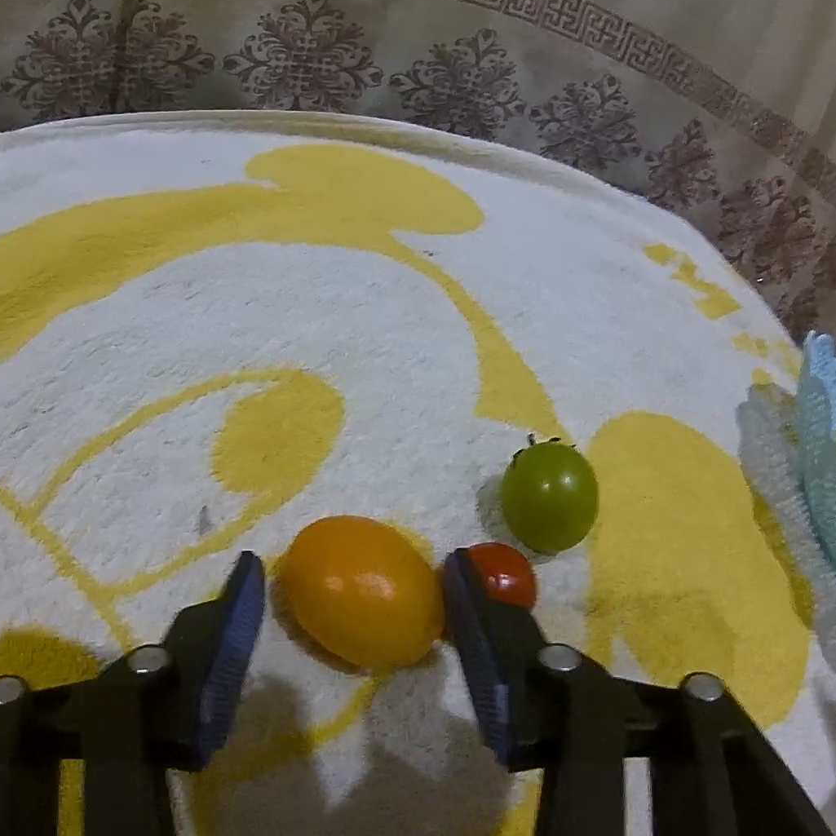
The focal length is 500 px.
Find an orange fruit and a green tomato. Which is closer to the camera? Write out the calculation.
Orange fruit: pixel (364, 590), depth ~ 11.1 cm
Green tomato: pixel (549, 497), depth ~ 14.1 cm
Depths: 11.1 < 14.1
Closer to the camera: orange fruit
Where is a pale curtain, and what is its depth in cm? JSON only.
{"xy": [360, 3], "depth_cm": 30.9}
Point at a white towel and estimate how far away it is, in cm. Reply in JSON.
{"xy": [131, 354], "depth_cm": 17.0}
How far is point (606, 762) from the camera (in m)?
0.051
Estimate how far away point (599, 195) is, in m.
0.350
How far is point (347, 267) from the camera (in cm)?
22.6
